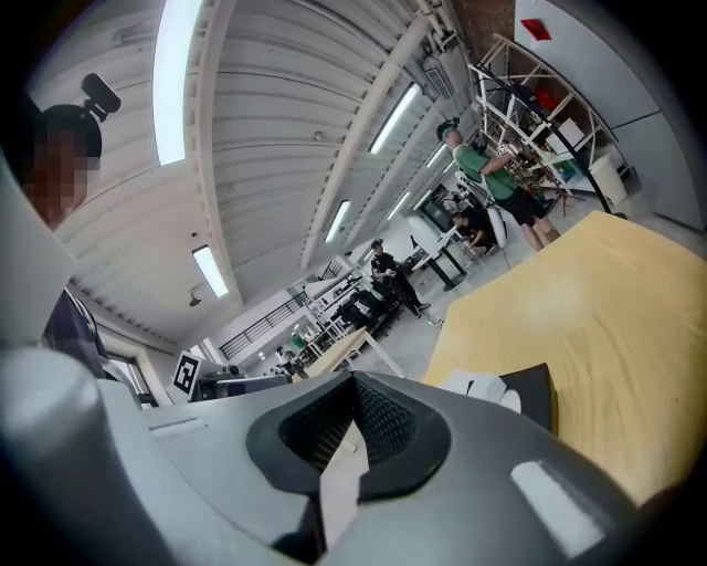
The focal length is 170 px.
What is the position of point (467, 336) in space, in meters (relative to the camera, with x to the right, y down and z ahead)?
(0.306, 0.130, 0.384)

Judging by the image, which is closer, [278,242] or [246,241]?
[246,241]

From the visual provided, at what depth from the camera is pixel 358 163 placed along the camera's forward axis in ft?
8.787

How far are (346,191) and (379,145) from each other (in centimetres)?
129.1

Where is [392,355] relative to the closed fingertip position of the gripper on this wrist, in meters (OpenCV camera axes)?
(0.632, 1.017, 2.387)

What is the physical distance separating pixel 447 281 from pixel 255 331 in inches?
186.03

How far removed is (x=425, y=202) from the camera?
4.415 meters

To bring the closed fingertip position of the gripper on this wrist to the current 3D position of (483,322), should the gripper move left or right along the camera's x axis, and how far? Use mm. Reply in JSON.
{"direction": "right", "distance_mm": 354}

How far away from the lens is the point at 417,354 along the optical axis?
195.7 cm

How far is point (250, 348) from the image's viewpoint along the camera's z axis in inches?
151.62

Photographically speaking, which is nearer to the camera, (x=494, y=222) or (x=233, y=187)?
(x=494, y=222)

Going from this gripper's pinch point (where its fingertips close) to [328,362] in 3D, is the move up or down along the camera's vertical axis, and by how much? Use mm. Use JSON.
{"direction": "down", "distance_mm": 663}

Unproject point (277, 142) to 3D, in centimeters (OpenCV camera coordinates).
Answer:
(-86.2, -166.8, 144.5)

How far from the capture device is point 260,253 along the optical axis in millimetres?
2891

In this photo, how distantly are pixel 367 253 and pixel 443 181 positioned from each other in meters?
3.198

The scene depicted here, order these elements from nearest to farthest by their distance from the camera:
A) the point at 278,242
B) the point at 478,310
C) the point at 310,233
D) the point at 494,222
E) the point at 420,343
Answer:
the point at 478,310 → the point at 494,222 → the point at 420,343 → the point at 278,242 → the point at 310,233

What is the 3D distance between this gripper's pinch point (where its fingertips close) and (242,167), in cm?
227.5

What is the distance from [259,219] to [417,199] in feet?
14.399

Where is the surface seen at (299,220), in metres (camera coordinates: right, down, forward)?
(-1.030, -1.301, 3.006)

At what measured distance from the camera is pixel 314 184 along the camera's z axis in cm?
246.4

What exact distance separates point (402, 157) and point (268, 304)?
5.112 meters

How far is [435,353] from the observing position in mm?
443

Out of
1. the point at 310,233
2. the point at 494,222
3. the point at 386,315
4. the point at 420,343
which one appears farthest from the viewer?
the point at 386,315

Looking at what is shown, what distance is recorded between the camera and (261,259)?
3.015 m

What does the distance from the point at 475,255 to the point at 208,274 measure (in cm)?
468.1

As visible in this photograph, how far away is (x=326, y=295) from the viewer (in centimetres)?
422.8
